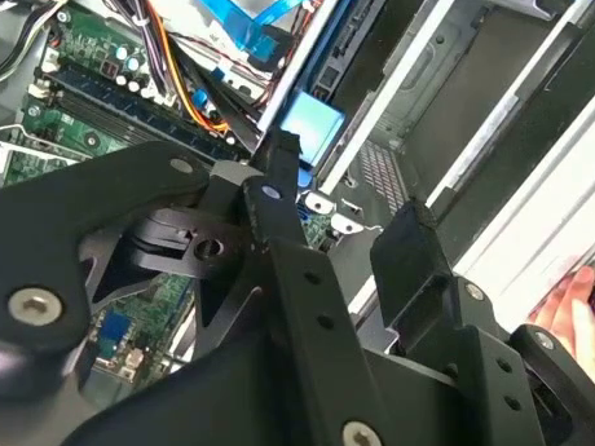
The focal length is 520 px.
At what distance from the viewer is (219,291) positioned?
0.108 metres

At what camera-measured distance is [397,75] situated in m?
0.207

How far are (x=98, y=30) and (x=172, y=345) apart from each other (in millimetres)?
220

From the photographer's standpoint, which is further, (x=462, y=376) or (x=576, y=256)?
(x=576, y=256)

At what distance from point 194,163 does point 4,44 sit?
0.318 meters

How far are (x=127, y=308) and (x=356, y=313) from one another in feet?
0.868

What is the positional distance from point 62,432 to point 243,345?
2.6 centimetres

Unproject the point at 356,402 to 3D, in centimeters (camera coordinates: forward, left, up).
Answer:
(6.7, -0.8, -2.4)

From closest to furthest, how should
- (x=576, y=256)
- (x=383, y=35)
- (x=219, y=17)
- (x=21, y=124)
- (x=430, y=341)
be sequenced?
(x=430, y=341) → (x=219, y=17) → (x=383, y=35) → (x=21, y=124) → (x=576, y=256)

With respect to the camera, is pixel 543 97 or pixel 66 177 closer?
pixel 66 177

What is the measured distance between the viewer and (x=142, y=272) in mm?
102

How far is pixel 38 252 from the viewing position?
0.071 m

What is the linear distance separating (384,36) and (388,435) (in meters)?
0.172

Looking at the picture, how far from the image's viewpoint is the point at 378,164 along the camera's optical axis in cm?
31.7

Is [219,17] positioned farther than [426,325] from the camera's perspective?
Yes

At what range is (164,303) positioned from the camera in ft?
1.438

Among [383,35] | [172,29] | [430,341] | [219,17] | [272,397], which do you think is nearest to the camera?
[272,397]

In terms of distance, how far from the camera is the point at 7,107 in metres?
0.375

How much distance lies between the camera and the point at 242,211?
0.358 ft

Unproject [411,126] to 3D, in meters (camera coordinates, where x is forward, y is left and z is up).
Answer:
(0.369, -0.083, 0.070)

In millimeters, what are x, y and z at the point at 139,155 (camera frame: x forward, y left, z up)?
(102, 31, 13)

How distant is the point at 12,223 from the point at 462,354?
7.8cm

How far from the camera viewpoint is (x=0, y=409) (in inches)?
2.41
